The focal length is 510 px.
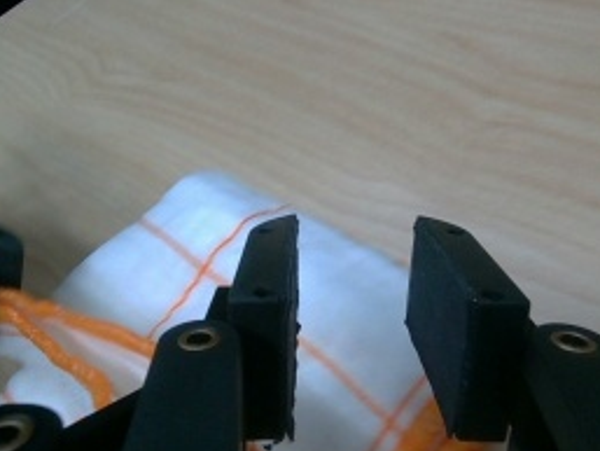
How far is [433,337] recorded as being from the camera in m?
0.087

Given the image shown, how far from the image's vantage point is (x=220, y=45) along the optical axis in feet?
1.032

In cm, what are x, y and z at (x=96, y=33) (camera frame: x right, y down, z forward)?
(-14.9, -14.1, 37.6)

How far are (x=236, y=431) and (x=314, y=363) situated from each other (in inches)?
3.62

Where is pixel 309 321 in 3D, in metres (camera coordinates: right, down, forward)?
(0.003, 0.029, 0.150)

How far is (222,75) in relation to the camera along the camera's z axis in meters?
0.294

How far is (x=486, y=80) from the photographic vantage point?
0.229m

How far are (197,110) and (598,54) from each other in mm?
196

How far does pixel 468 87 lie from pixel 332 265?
0.123 meters

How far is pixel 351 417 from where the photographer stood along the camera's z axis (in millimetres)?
135

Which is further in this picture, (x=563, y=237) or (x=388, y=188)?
(x=388, y=188)

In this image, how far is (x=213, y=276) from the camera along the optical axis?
6.75 inches

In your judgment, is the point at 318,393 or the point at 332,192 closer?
the point at 318,393

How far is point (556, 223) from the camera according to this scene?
176 mm

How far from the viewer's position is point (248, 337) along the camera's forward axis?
0.074m

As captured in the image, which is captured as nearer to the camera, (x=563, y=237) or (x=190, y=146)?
(x=563, y=237)

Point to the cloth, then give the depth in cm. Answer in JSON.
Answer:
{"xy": [337, 318], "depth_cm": 14.7}
